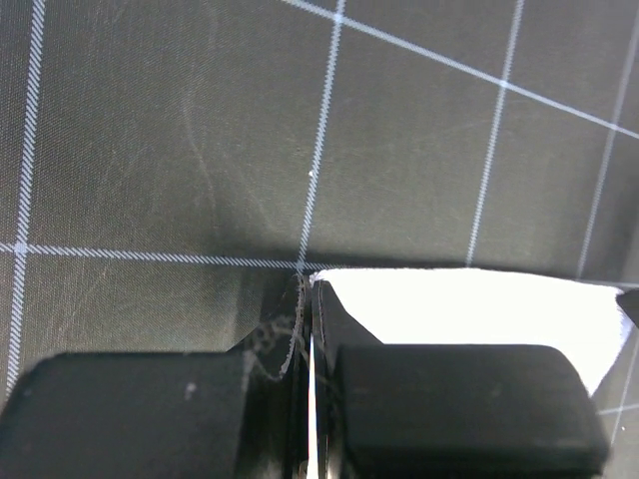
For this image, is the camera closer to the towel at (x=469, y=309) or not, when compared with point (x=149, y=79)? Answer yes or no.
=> No.
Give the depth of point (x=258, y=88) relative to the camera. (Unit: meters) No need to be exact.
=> 0.16 meters.
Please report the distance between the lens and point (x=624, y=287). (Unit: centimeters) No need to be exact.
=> 30 centimeters.
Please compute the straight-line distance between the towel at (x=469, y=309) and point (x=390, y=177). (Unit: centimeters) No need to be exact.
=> 9 centimeters.
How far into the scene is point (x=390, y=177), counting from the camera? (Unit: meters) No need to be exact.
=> 0.19 meters.
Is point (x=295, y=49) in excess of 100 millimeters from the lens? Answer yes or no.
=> Yes.
